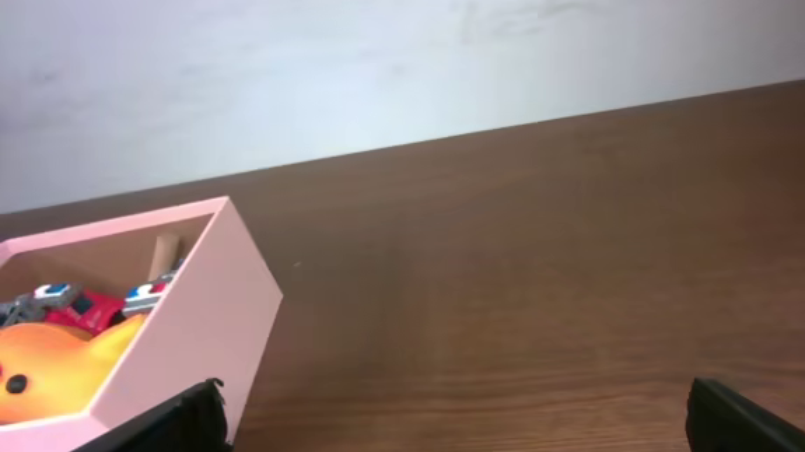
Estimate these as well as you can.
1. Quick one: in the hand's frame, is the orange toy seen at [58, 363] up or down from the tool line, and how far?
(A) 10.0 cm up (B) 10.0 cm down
B
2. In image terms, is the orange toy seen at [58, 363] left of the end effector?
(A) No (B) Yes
B
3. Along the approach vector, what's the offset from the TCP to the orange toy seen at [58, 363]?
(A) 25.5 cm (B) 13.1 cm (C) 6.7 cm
B
